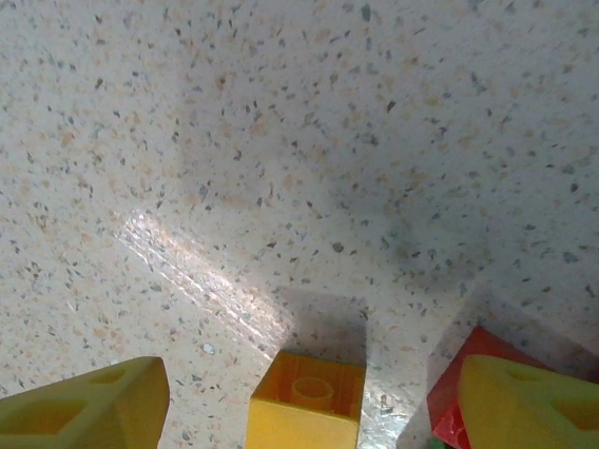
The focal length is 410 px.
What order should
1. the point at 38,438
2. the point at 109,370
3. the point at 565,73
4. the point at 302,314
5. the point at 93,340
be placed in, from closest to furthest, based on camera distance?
the point at 38,438
the point at 109,370
the point at 565,73
the point at 302,314
the point at 93,340

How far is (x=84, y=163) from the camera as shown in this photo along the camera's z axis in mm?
154

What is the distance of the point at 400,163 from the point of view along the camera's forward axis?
13.0cm

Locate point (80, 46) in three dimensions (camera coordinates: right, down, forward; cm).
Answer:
(-7.9, -6.4, 14.8)

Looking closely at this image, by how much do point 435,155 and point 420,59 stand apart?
2.9 centimetres

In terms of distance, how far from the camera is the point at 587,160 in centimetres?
11.8

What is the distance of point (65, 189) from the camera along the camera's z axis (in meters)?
0.158

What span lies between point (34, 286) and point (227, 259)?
84mm

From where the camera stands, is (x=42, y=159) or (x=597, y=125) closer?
(x=597, y=125)

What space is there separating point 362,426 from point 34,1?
19.3 centimetres

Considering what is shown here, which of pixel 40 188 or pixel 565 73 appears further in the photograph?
pixel 40 188

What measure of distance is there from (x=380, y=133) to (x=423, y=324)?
0.209ft

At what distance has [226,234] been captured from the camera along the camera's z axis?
14.6cm

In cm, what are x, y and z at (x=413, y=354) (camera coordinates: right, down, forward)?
(3.8, 4.4, 13.7)

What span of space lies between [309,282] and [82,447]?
8.9 centimetres

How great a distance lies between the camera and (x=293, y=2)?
13.0cm

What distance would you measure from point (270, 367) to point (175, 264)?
0.051 metres

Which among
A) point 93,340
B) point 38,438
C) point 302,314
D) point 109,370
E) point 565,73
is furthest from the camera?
point 93,340

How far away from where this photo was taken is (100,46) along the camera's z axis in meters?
0.147

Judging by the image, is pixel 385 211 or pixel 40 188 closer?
pixel 385 211

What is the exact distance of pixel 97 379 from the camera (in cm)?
7.9

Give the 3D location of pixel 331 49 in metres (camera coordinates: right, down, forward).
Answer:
(0.010, -0.055, 0.130)

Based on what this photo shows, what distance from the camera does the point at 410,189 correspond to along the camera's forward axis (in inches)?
5.13
